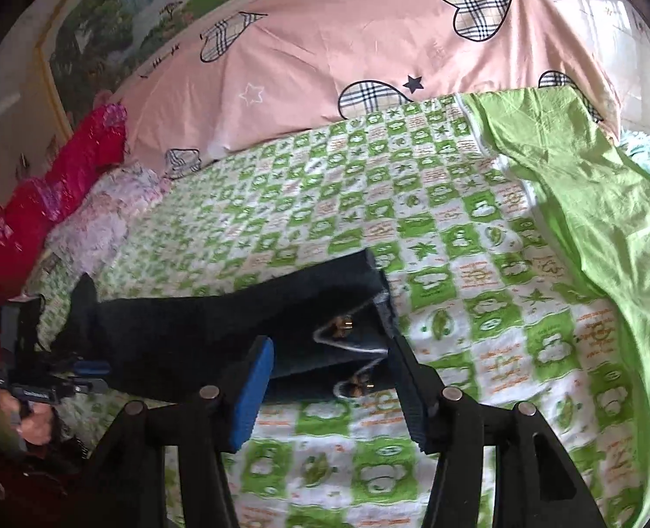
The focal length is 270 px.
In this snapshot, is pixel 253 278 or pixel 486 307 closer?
pixel 486 307

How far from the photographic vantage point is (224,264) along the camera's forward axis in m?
0.371

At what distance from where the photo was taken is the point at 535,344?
13.1 centimetres

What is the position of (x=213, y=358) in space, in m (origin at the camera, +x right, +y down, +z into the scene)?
(-0.109, 0.091, 0.233)

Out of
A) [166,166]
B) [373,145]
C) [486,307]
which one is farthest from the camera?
[166,166]

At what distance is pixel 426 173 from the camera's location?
0.346m

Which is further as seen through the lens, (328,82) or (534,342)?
(328,82)

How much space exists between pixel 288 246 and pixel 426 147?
29.2cm

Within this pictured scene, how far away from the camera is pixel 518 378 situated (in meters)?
0.123

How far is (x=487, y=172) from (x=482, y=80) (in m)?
0.331

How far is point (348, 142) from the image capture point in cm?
48.9

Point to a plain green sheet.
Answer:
(593, 203)

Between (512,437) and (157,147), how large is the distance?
0.926 meters

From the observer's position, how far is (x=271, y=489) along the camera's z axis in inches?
4.98

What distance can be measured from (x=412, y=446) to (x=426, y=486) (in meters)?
0.028

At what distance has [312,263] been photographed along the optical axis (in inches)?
11.76

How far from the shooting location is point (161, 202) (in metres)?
0.692

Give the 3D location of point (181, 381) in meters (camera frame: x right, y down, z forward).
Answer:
(-0.146, 0.118, 0.224)
